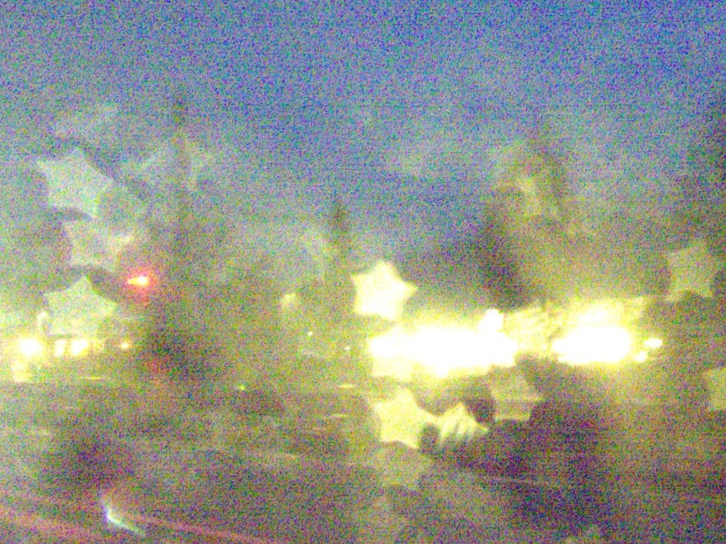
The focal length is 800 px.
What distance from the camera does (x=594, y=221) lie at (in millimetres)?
48189

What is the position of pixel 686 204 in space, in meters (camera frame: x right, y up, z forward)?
(19.17, 3.93, 46.26)

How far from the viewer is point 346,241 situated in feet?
216

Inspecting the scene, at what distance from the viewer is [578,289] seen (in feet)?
159

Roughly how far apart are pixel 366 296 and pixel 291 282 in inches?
598

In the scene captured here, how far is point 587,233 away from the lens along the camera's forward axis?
158ft

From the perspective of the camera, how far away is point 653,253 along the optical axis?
5360 centimetres

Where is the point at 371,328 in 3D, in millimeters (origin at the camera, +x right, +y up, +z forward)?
(870, -4558, 66197)

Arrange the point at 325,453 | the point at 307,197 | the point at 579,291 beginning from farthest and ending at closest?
the point at 579,291
the point at 325,453
the point at 307,197

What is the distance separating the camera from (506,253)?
168 ft

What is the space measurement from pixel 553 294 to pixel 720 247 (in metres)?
10.7

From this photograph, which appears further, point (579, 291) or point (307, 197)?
point (579, 291)

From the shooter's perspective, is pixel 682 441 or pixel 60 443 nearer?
pixel 682 441

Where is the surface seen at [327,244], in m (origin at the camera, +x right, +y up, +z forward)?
(-2.66, 2.12, 65.83)

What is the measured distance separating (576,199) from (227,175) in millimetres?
45260

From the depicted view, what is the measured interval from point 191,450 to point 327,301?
53.5 metres

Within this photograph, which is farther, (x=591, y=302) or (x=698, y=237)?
(x=591, y=302)

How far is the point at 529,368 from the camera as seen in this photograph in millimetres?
48714

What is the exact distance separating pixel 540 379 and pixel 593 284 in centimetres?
663

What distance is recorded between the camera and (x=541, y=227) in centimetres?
4664

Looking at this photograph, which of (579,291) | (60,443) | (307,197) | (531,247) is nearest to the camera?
(307,197)

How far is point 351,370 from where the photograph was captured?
208 ft

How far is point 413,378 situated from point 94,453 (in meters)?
62.3
